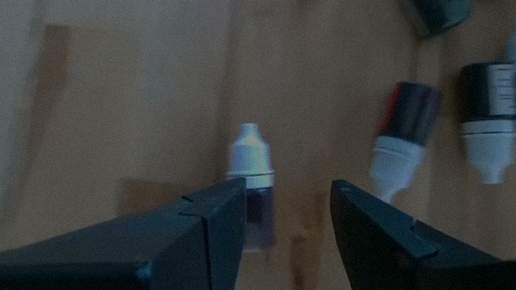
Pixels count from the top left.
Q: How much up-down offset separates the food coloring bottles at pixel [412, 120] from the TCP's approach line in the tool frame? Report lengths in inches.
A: 0.7 up
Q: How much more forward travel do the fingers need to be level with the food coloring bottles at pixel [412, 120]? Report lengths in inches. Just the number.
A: 0.9
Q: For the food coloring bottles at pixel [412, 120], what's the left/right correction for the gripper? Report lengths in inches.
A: 1.9 right
